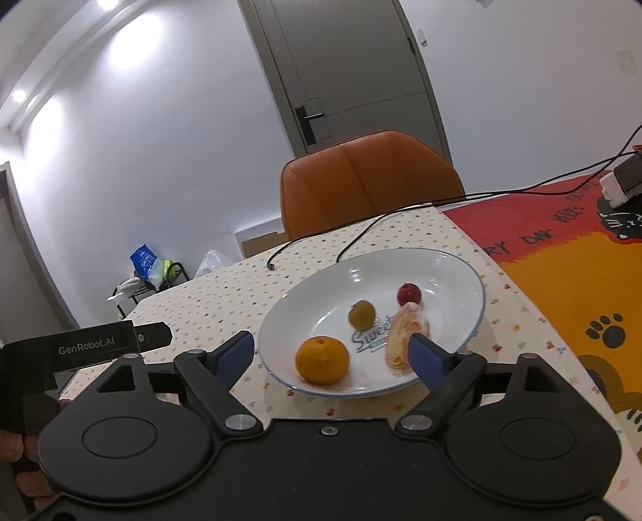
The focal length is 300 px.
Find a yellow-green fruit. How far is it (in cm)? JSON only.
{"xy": [362, 314], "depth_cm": 27.9}
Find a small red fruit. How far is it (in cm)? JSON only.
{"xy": [409, 294], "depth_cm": 28.6}
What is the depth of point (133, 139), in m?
1.563
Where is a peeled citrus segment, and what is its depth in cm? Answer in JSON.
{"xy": [401, 332], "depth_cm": 24.0}
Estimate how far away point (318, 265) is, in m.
0.469
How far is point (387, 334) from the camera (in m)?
0.272
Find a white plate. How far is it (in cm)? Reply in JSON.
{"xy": [441, 280], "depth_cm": 28.7}
